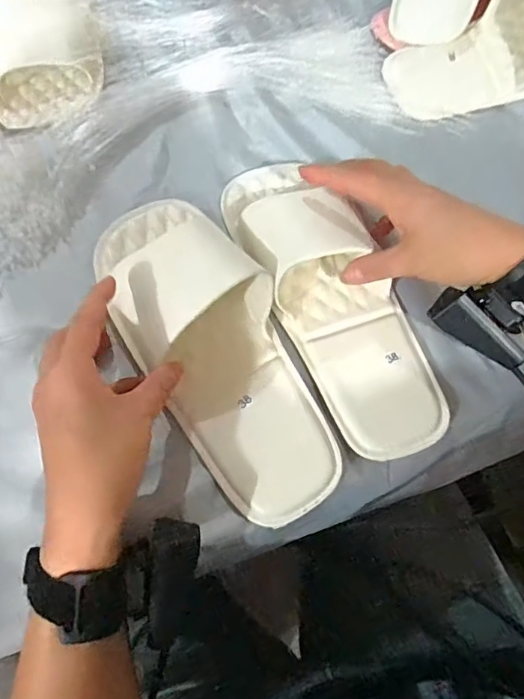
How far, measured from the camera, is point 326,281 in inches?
16.35

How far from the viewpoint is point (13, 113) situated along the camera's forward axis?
0.462 metres

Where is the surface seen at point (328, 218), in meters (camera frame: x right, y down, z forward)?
(0.052, -0.102, 0.390)

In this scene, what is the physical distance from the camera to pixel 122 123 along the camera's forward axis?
46.0 cm

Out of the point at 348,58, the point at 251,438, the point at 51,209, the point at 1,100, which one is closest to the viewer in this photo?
the point at 251,438

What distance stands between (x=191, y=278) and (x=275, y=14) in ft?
1.151

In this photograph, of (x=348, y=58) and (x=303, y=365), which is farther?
(x=348, y=58)

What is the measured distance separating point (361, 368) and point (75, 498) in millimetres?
220

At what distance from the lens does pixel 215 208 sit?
447 mm

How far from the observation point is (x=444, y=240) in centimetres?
34.6

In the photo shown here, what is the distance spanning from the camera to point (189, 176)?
18.06 inches

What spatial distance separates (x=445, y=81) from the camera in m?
0.507

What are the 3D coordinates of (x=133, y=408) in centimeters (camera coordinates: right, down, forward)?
(-7.9, 3.7, 31.0)

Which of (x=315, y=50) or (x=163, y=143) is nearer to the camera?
(x=163, y=143)

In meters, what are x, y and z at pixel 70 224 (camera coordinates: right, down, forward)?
(-0.164, -0.107, 0.431)

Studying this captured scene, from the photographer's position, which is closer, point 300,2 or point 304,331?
point 304,331

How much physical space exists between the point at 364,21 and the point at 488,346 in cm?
40.4

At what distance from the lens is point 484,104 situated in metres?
0.499

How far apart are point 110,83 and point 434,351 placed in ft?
1.283

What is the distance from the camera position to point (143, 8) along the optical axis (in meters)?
0.525

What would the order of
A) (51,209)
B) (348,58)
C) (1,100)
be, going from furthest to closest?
(348,58) → (1,100) → (51,209)

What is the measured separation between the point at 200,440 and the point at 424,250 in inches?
8.25

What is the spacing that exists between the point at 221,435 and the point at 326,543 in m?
0.156
